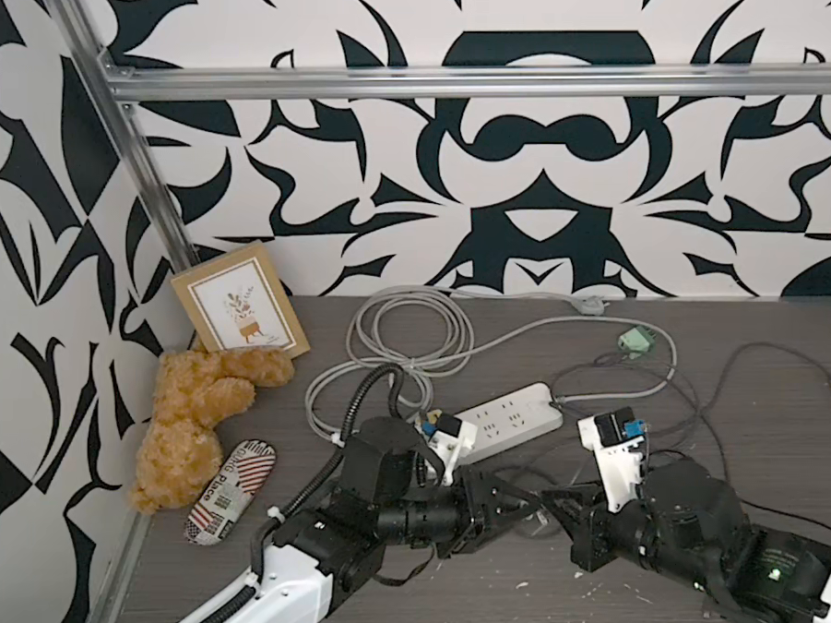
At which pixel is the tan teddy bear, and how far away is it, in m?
(197, 389), 0.991 m
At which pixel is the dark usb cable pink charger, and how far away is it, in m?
(708, 391), 1.114 m
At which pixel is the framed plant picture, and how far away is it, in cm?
(239, 301), 107.3 cm
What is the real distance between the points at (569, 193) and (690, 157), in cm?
19.0
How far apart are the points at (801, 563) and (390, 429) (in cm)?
36.8
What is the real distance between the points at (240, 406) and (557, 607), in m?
0.52
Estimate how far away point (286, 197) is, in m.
1.10
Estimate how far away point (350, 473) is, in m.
0.62
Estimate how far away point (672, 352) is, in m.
1.15
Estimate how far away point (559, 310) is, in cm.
121.1
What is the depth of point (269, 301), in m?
1.09
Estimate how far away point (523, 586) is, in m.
0.91
